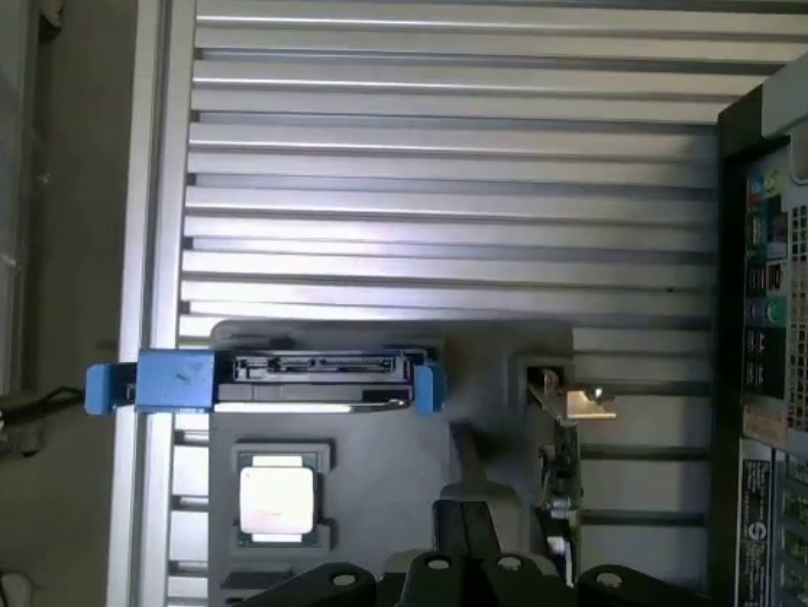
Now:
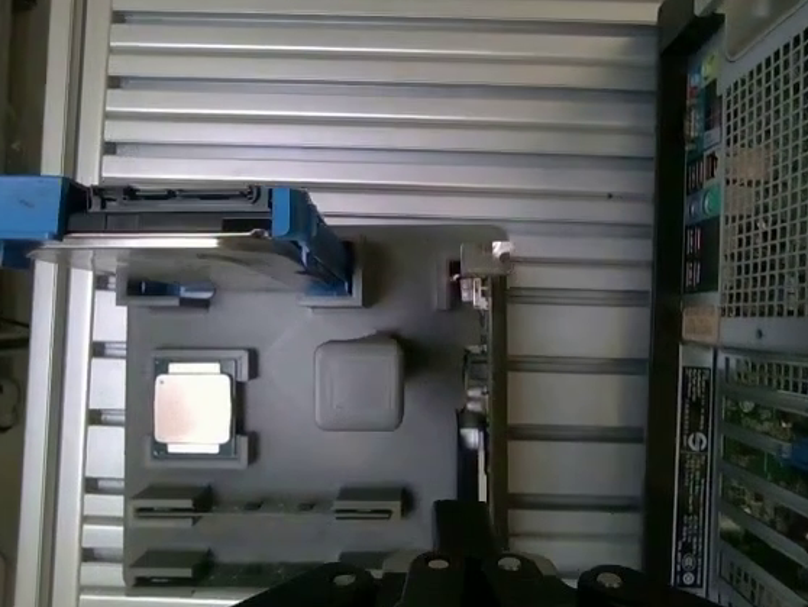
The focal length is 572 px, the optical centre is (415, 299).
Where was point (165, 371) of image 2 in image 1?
[250, 464]
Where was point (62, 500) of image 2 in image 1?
[147, 583]
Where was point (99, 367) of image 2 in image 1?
[180, 454]
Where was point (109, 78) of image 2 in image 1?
[189, 175]
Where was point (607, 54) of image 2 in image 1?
[665, 152]
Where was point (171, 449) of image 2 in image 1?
[256, 539]
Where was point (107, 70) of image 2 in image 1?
[187, 167]
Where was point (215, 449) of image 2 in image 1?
[298, 538]
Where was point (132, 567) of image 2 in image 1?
out of view
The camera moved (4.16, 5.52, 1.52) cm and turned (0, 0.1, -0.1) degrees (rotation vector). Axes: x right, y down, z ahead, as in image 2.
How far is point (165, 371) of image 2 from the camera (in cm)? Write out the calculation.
In image 1: (250, 464)
Lens distortion: small
With the camera's turn undone = (250, 464) rotated by (0, -0.1, 0.1) degrees = (249, 464)
Shift in y = 464 − 371 = 93 px
Pixels from centre = 464 − 299 = 165 px
Depth = (focal length × move down − pixels from centre × move ahead) / shift = (572 × 5.52 − 165 × 1.52) / 93 = (3157.44 − 250.8) / 93 = 2906.64 / 93 = 31.3 cm
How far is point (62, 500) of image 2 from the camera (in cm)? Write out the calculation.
In image 1: (147, 583)
Lens distortion: small
With the camera's turn undone = (147, 583) rotated by (0, -0.1, 0.1) degrees = (145, 583)
Shift in x = 145 − 62 = 83 px
Pixels from centre = 145 − 415 = -270 px
Depth = (focal length × move right − pixels from centre × move ahead) / shift = (572 × 4.16 − (-270) × 1.52) / 83 = (2379.52 − (-410.4)) / 83 = 2789.92 / 83 = 33.6 cm
